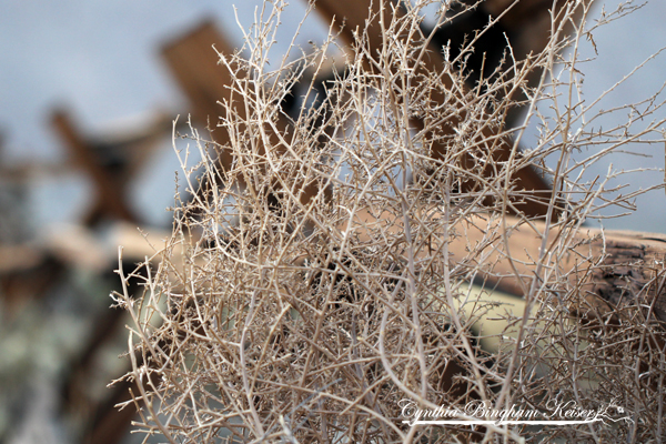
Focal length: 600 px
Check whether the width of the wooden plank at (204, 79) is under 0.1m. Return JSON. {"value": false}
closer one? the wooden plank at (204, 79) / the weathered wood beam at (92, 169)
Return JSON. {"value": "wooden plank"}
